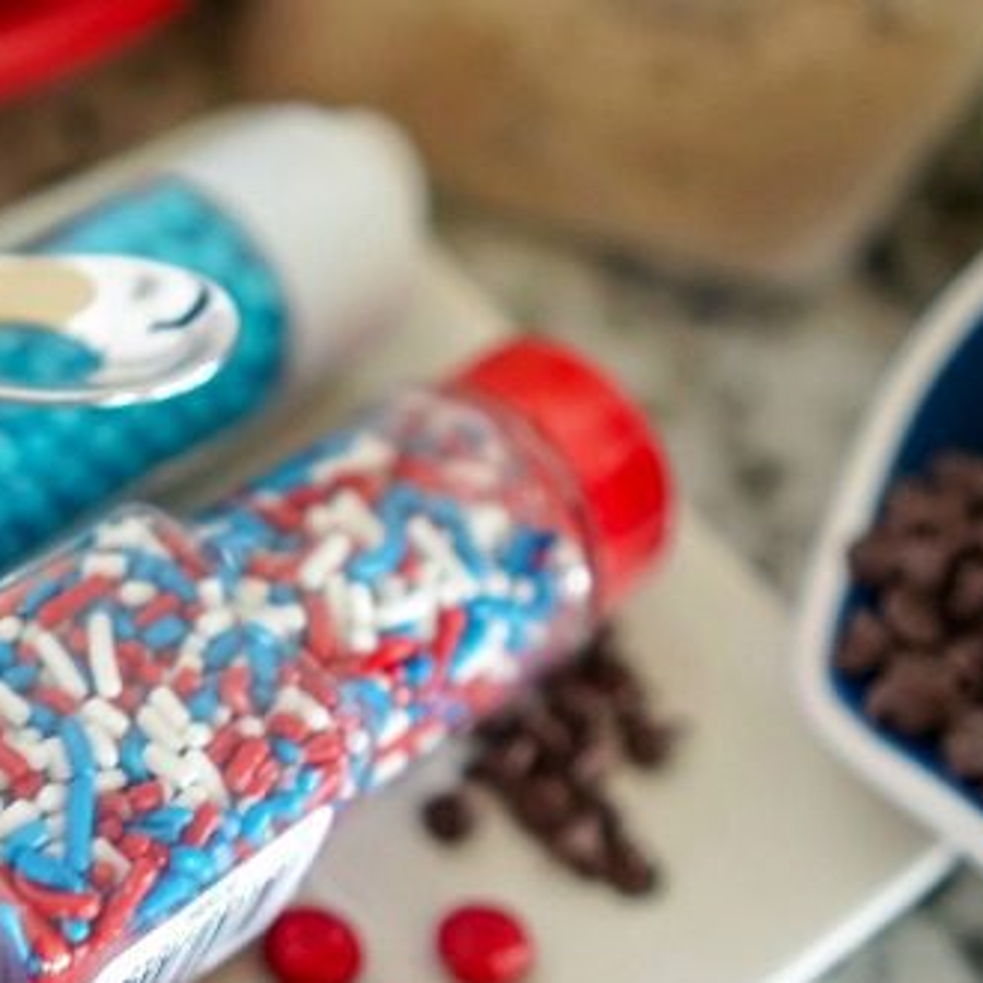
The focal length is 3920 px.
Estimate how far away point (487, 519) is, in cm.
42.4
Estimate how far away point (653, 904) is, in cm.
42.8
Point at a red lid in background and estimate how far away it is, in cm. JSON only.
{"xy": [588, 451], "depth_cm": 42.9}
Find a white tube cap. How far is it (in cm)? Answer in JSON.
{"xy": [320, 218], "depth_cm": 44.8}
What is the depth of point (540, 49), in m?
0.467
